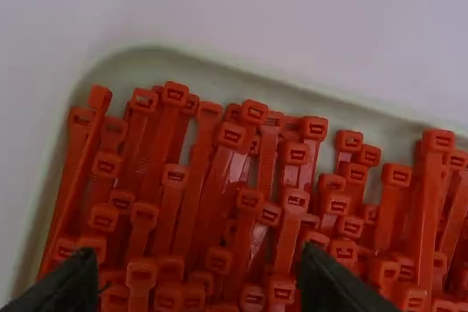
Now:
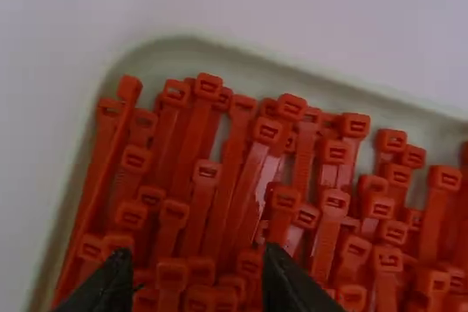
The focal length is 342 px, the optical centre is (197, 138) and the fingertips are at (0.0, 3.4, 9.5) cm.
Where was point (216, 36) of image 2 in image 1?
[181, 47]
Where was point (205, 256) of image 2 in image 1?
[175, 255]
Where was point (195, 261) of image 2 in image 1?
[165, 260]
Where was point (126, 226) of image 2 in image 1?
[99, 229]
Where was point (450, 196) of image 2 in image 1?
[402, 191]
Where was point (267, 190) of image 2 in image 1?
[233, 191]
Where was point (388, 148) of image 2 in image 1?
[346, 148]
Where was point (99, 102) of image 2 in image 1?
[71, 111]
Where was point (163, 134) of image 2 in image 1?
[133, 140]
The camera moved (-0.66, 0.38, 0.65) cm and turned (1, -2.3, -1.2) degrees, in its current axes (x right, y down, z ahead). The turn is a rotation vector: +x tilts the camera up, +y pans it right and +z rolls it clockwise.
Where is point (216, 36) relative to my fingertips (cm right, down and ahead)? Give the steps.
In image 1: (181, 47)
Lens distortion: small
Without the rotation = (181, 47) rotated by (-1, 2.3, 1.2) degrees = (197, 53)
Shift in x = 197 - 216 = -19 px
Pixels from centre = 197 - 197 = 0 px
Depth = (focal length × move right - pixels from centre × move ahead) / shift = (342 × (-0.66) - 0 × 0.65) / (-19) = (-225.72 - 0) / (-19) = -225.72 / (-19) = 11.9 cm
Right of the camera = (x - centre x) × depth / focal length = (216 - 197) × 11.9 / 342 = 0.7 cm
Down from the camera = (y - centre y) × depth / focal length = (36 - 138) × 11.9 / 342 = -3.5 cm
From the fingertips = (right, down, depth) - fingertips = (0.7, -3.5, 11.9) - (0.0, 3.4, 9.5) = (0.7, -6.9, 2.4) cm
If I closed now, would that point be between the fingertips? no
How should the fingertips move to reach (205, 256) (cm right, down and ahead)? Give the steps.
In image 1: (175, 255)
Lens distortion: small
Without the rotation = (175, 255) rotated by (-1, 2.3, 1.2) degrees = (186, 261)
Shift in x = 186 - 205 = -19 px
Pixels from centre = 186 - 197 = -11 px
Depth = (focal length × move right - pixels from centre × move ahead) / shift = (342 × (-0.66) - (-11) × 0.65) / (-19) = (-225.72 - (-7.15)) / (-19) = -218.57 / (-19) = 11.5 cm
Right of the camera = (x - centre x) × depth / focal length = (205 - 197) × 11.5 / 342 = 0.3 cm
Down from the camera = (y - centre y) × depth / focal length = (256 - 138) × 11.5 / 342 = 4.0 cm
From the fingertips = (right, down, depth) - fingertips = (0.3, 4.0, 11.5) - (0.0, 3.4, 9.5) = (0.3, 0.6, 2.0) cm
If I closed now, would that point be between the fingertips? no
